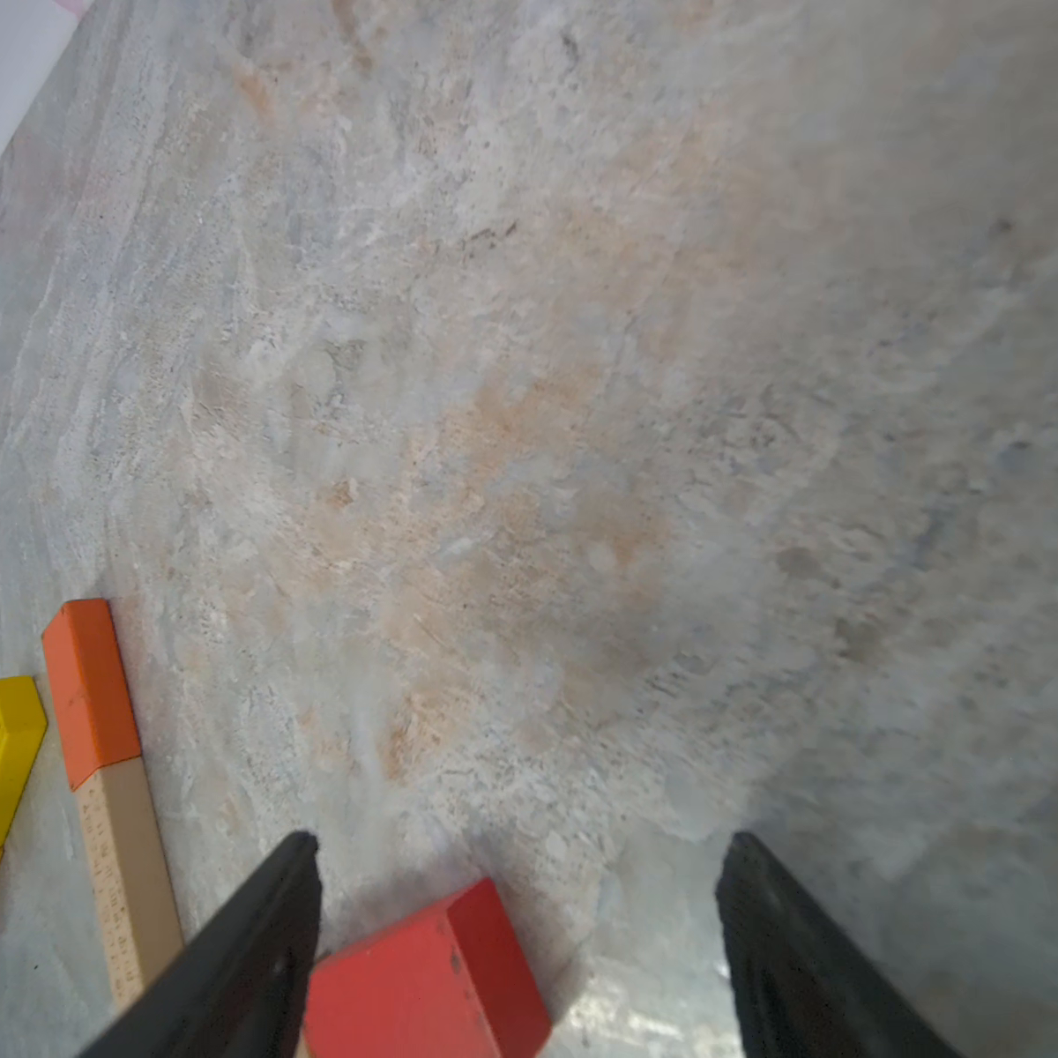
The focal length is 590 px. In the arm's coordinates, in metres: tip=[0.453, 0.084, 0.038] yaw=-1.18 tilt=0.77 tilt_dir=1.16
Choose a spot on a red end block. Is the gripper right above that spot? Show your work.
Red end block: at (423, 981)
Where the gripper would land: (597, 816)
Offset right in the picture ≈ -0.032 m
Offset up in the picture ≈ -0.033 m
Picture right, in the arm's axes = (cos(yaw), sin(yaw)) = (cos(-1.18), sin(-1.18)) = (0.381, -0.925)
Picture up, in the arm's axes = (-sin(yaw), cos(yaw)) = (0.925, 0.381)
Move = offset right × picture right + offset up × picture up = -0.032 × (0.381, -0.925) + (-0.033) × (0.925, 0.381) = (-0.043, 0.017) m
Goal = tip + move = (0.453, 0.084) + (-0.043, 0.017) = (0.410, 0.101) m
Distance to move = √((-0.043)² + 0.017²) = 0.046 m
Lined up (within 0.02 m)? 0.046 ≥ 0.02, so no
